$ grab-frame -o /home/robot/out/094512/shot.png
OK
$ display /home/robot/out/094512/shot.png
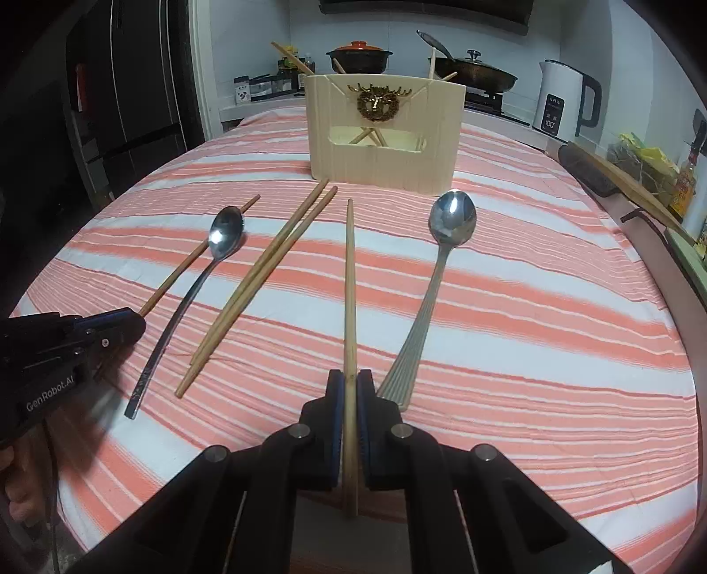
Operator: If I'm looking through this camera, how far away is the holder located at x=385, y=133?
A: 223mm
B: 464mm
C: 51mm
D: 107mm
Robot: A
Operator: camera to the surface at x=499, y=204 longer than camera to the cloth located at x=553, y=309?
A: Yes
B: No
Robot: A
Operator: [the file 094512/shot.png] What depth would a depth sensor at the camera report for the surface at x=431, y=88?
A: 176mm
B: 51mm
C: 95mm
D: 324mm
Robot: A
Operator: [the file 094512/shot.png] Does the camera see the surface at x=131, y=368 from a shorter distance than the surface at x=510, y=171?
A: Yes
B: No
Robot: A
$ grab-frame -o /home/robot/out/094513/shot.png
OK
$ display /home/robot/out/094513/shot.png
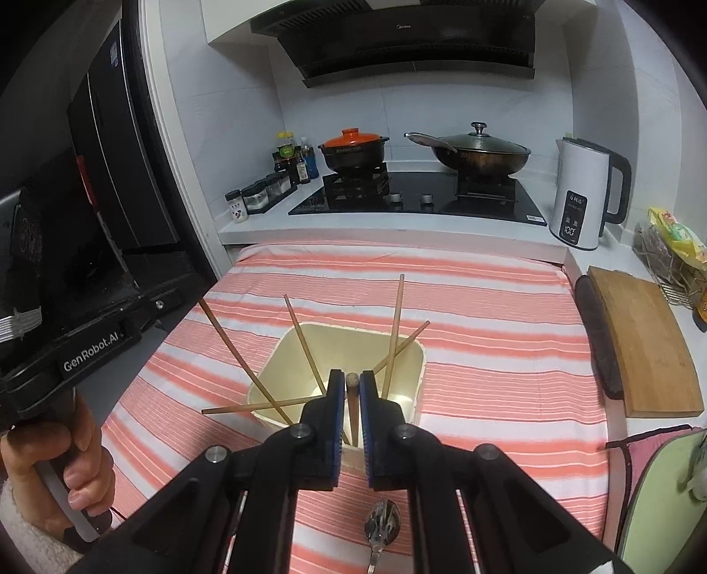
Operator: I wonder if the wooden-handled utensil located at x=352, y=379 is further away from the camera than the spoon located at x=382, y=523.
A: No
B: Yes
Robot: A
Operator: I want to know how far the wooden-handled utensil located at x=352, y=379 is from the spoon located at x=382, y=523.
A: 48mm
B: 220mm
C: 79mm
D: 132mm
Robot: B
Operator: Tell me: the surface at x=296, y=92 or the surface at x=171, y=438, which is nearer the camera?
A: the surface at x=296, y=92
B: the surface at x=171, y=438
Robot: B
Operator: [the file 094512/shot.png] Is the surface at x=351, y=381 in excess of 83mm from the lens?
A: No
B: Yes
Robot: B
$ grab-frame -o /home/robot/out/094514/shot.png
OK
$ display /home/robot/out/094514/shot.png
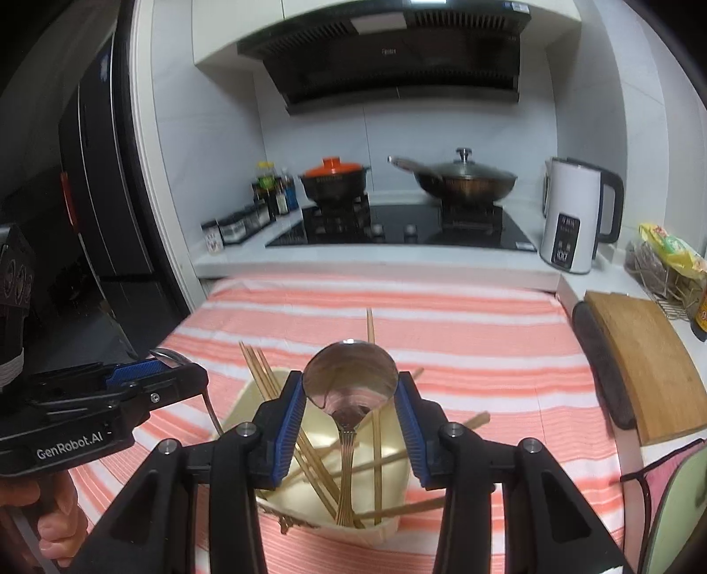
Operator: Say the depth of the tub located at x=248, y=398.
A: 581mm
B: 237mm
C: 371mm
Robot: B
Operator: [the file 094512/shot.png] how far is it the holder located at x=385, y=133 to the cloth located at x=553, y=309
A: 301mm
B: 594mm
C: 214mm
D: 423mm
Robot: C
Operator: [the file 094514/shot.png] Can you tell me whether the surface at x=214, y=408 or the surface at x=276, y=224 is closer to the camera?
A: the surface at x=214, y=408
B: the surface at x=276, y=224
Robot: A
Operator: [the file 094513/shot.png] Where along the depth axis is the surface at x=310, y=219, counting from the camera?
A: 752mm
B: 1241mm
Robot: A
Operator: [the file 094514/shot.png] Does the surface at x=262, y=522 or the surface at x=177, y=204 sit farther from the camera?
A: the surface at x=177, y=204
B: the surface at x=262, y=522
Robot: A
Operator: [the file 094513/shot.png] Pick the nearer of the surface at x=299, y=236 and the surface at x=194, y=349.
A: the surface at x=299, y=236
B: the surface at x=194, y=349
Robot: B
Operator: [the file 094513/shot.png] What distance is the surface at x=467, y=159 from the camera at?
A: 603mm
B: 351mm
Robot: A
